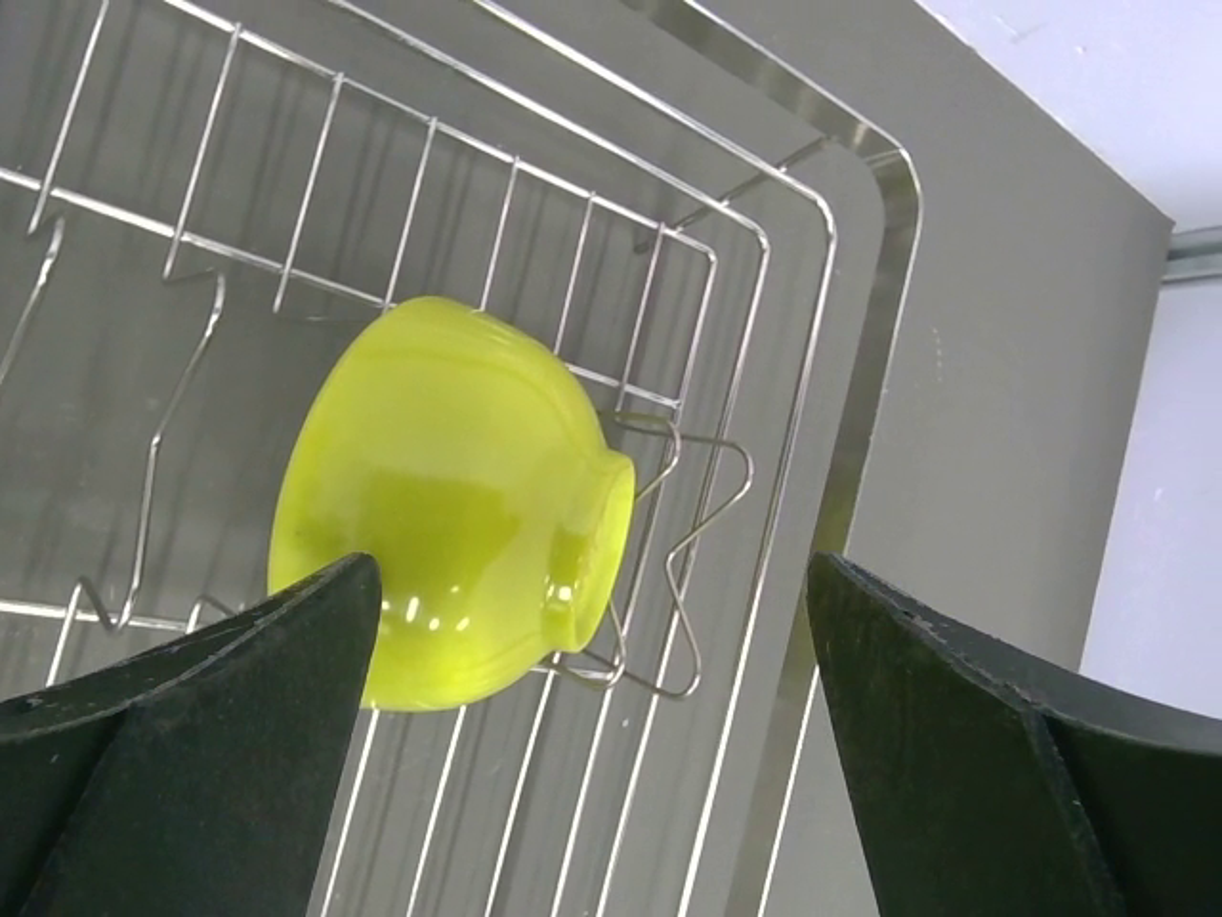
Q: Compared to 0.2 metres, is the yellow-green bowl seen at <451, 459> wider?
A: no
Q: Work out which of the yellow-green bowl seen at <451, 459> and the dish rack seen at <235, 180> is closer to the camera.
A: yellow-green bowl
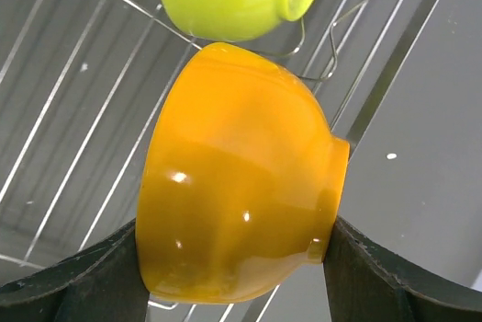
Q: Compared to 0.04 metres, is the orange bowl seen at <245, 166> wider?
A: yes
